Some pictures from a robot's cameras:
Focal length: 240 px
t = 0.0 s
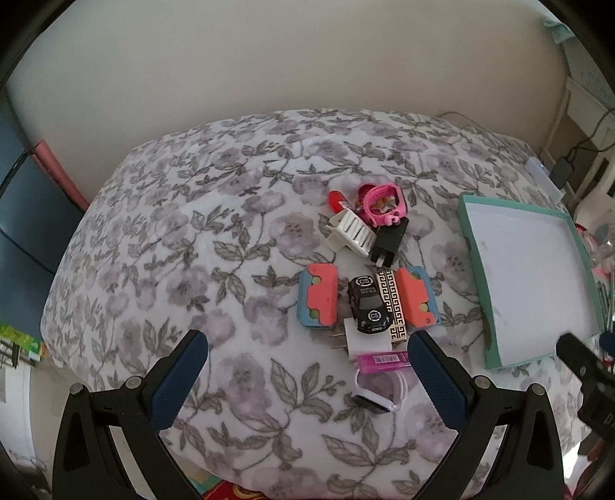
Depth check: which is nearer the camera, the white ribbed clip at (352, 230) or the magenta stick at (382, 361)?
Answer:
the magenta stick
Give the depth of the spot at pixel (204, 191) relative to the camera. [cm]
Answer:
38.1 centimeters
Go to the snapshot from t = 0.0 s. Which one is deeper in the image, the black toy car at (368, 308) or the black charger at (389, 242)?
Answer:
the black charger
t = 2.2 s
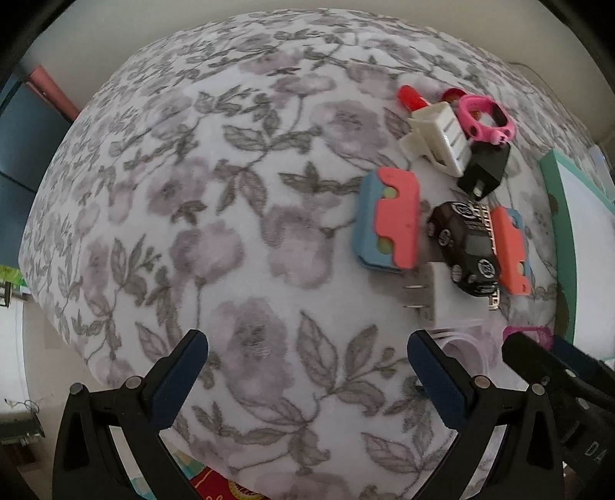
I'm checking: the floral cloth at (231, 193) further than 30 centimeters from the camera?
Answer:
no
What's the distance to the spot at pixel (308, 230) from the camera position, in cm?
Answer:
16.0 centimeters
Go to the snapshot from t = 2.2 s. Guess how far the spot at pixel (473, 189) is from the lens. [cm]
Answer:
14.5 centimeters
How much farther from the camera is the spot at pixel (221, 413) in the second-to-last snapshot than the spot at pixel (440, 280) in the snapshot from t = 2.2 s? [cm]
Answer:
8.6 centimeters
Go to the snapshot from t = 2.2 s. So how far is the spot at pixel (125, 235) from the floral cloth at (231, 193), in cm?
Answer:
11.9 centimeters
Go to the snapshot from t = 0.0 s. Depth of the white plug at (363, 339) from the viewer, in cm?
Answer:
20.6 centimeters
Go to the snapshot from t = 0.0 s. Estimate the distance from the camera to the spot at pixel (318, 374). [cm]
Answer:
22.0 centimeters
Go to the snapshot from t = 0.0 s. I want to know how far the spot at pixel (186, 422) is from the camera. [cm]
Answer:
20.1 centimeters
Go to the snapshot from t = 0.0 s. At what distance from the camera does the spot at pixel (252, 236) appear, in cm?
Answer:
31.4 centimeters
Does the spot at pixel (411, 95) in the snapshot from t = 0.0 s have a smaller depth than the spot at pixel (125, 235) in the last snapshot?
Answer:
no
